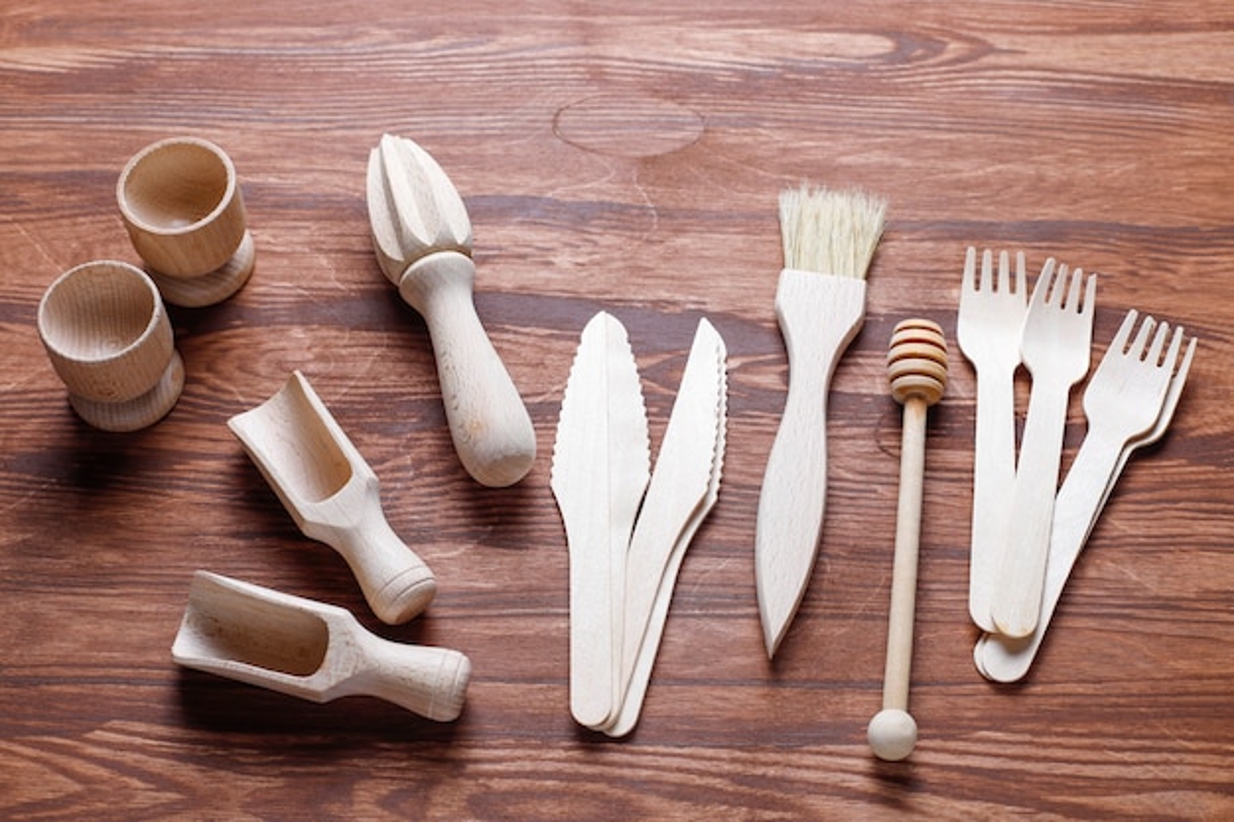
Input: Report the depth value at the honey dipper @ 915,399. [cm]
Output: ~95.5 cm.
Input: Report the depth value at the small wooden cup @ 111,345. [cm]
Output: ~97.1 cm.
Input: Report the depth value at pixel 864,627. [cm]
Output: ~92.3 cm.
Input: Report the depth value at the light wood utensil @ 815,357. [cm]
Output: ~97.1 cm.
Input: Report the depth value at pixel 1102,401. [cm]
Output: ~96.3 cm.
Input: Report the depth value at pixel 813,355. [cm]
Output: ~97.1 cm.
